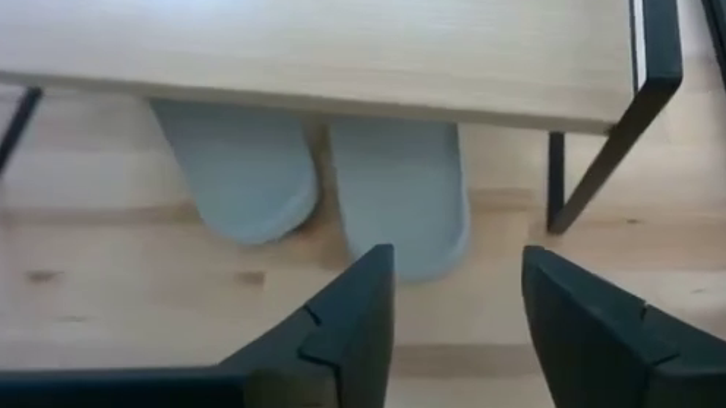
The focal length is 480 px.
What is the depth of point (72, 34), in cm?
19.8
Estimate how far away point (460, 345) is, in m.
0.287
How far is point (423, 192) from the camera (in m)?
0.293
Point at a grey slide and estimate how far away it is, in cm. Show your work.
Pixel: (240, 148)
Edge pixels: (187, 181), (301, 130)
Span in pixels = sqrt((301 - 187)^2 + (181 - 130)^2) = 125 px
Physical span ≈ 8.1 cm
Distance from the camera = focal length * physical span / span in pixels = 480 * 8.1 / 125 = 31.1 cm
